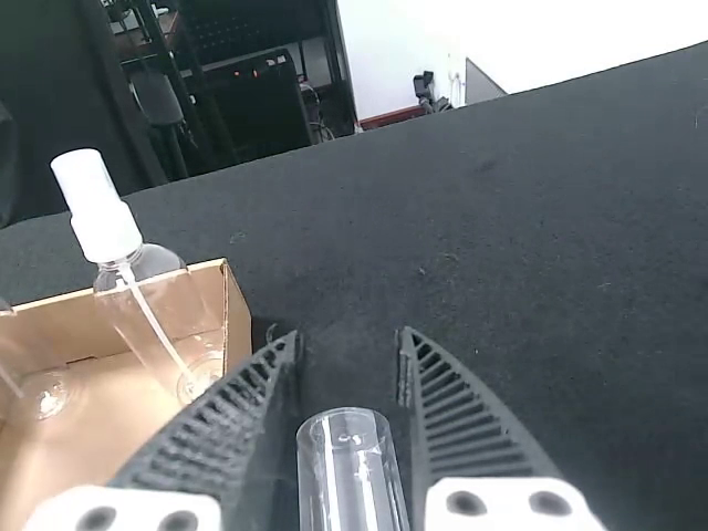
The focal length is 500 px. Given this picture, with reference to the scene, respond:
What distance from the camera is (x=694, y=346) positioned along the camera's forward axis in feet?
0.756

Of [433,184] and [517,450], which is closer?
[517,450]

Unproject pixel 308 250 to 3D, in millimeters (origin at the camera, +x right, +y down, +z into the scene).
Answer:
(-26, -7, 328)

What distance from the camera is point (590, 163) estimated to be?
33.6 centimetres

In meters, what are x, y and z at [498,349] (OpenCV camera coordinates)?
(0.075, 0.044, 0.251)

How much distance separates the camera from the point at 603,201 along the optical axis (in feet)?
1.011

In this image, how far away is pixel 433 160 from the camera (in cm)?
36.5

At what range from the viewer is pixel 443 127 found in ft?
1.287

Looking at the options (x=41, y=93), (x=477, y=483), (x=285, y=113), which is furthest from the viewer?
(x=285, y=113)

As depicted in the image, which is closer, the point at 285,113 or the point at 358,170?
the point at 358,170

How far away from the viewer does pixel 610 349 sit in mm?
239

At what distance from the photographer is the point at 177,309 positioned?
0.216 m

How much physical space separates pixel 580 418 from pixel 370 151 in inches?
9.65

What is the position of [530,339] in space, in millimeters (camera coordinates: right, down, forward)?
(91, 39, 251)

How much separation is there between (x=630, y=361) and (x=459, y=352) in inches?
3.01

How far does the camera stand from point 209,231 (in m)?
0.366

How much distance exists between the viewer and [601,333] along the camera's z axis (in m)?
0.245

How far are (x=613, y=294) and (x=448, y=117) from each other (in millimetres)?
203

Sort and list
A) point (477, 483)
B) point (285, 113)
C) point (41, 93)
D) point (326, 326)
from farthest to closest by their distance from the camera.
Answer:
point (285, 113), point (41, 93), point (326, 326), point (477, 483)

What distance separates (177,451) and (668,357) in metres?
0.226

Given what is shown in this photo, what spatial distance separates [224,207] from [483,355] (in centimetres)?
22.7

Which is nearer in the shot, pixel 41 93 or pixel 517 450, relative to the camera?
pixel 517 450

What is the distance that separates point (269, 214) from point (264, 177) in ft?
0.150
